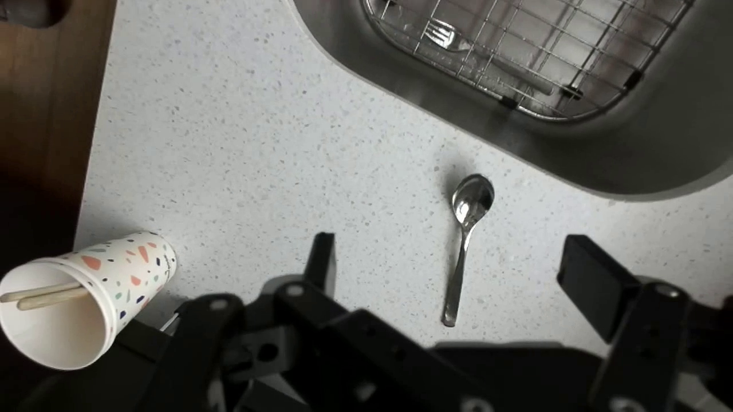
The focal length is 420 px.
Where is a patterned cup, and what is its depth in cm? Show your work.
Position in the image: (134, 271)
Endpoints: (77, 251), (104, 353)
Size in pixels = √((104 - 77)² + (353 - 251)²) = 106 px
Real size ≈ 8.2 cm
Depth = focal length × real size / size in pixels = 420 × 8.2 / 106 = 32.5 cm
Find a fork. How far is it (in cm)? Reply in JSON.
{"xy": [444, 35], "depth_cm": 52.1}
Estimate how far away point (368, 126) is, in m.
0.35
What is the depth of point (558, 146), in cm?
49.6
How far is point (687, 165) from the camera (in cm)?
36.7
